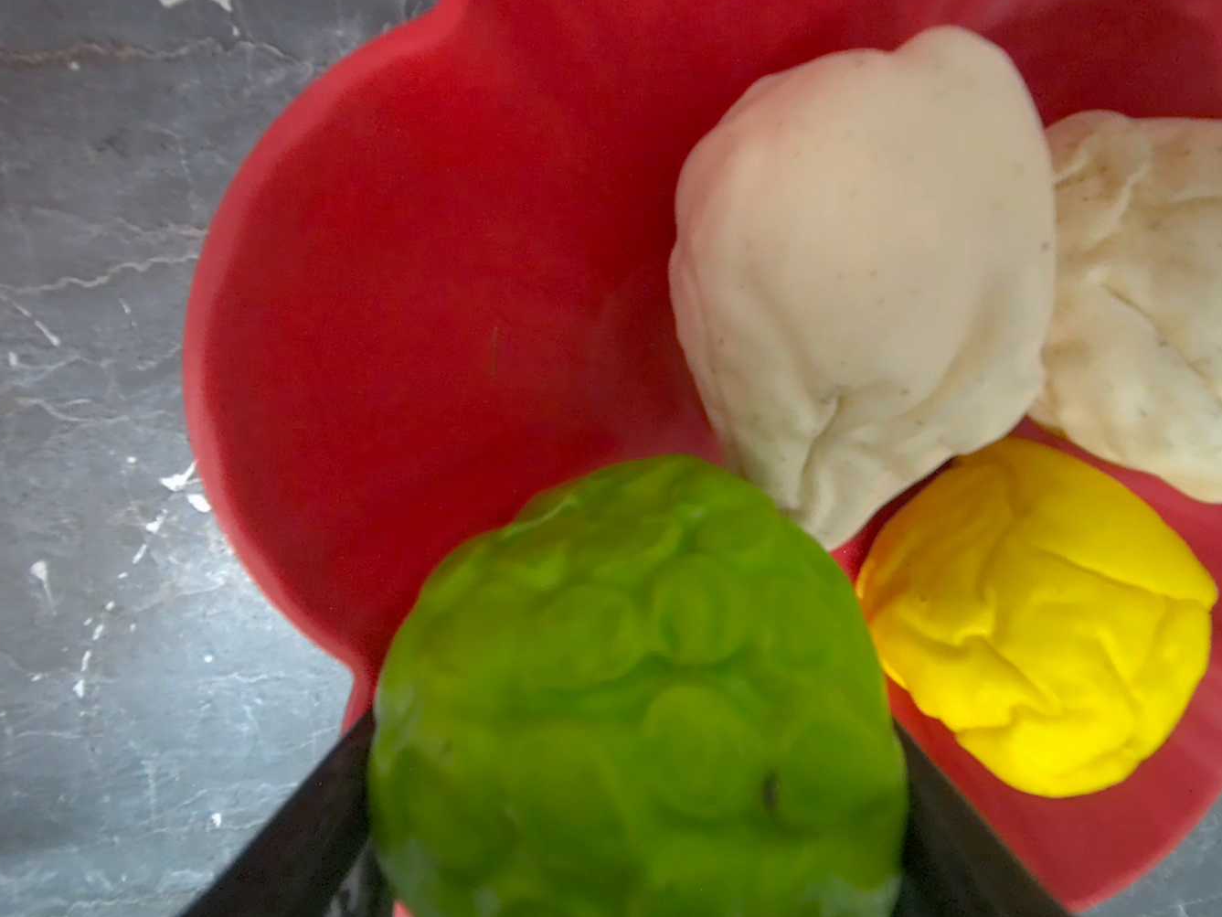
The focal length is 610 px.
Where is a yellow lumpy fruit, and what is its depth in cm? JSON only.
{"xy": [1039, 619], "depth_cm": 12.0}
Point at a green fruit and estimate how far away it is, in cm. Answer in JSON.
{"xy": [634, 686], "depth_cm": 7.0}
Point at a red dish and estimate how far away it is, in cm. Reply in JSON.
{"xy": [328, 303], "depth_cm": 8.7}
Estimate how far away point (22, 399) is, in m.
0.117
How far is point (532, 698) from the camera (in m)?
0.069
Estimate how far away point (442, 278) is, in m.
0.101
